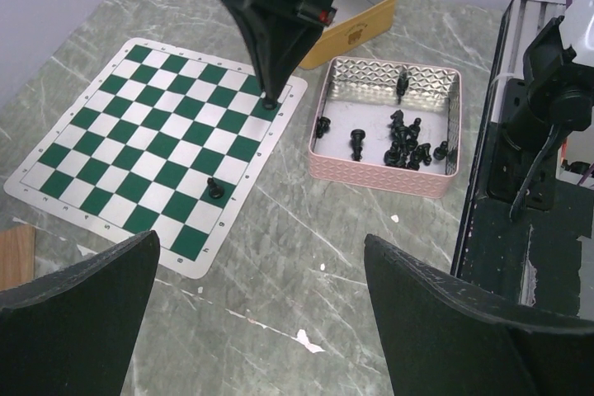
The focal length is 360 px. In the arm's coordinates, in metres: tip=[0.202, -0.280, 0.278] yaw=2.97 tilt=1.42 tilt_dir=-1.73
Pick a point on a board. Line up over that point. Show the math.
Board: at (167, 125)
Where the gripper would land: (293, 342)
Gap right in the image ≈ -0.181 m
Gap up in the image ≈ 0.299 m
Image right, in the arm's axes = (cos(yaw), sin(yaw)) = (cos(2.97), sin(2.97)) = (-0.985, 0.171)
Image up, in the arm's axes = (-sin(yaw), cos(yaw)) = (-0.171, -0.985)
Move = gap right * image right + gap up * image up = -0.181 * (-0.985, 0.171) + 0.299 * (-0.171, -0.985) = (0.127, -0.325) m
Target = tip + move = (0.202, -0.280) + (0.127, -0.325) = (0.329, -0.605) m
Distance to move = sqrt(0.127^2 + (-0.325)^2) = 0.349 m
Lined up before moving (within 0.02 m)? 0.349 >= 0.02, so no
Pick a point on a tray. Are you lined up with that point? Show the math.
Tray: at (359, 105)
Where the gripper would land: (293, 342)
Gap right in the image ≈ 0.101 m
Gap up in the image ≈ 0.316 m
Image right, in the arm's axes = (cos(yaw), sin(yaw)) = (cos(2.97), sin(2.97)) = (-0.985, 0.171)
Image up, in the arm's axes = (-sin(yaw), cos(yaw)) = (-0.171, -0.985)
Move = gap right * image right + gap up * image up = 0.101 * (-0.985, 0.171) + 0.316 * (-0.171, -0.985) = (-0.154, -0.294) m
Target = tip + move = (0.202, -0.280) + (-0.154, -0.294) = (0.048, -0.574) m
Distance to move = sqrt((-0.154)^2 + (-0.294)^2) = 0.332 m
Lined up (within 0.02 m)? 0.332 >= 0.02, so no
